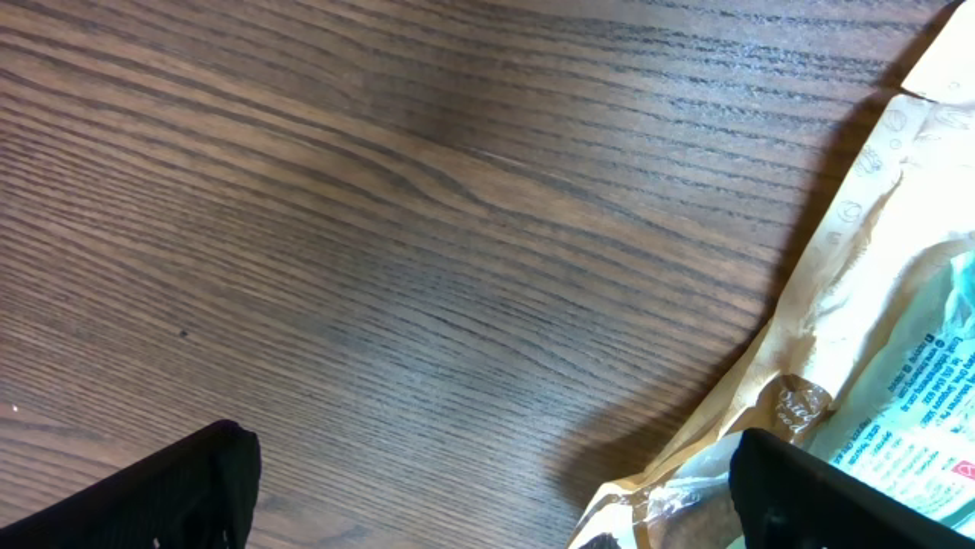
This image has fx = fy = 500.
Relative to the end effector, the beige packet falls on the right.
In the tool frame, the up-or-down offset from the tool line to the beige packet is 1.2 in up.
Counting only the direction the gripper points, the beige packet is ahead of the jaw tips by 2.0 in.
